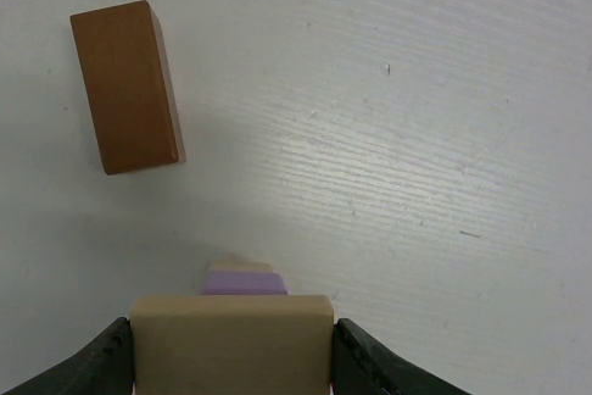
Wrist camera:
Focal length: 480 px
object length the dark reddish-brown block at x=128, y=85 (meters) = 0.06
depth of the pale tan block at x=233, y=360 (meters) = 0.14
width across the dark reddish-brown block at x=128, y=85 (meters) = 0.03
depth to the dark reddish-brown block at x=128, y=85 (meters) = 0.18
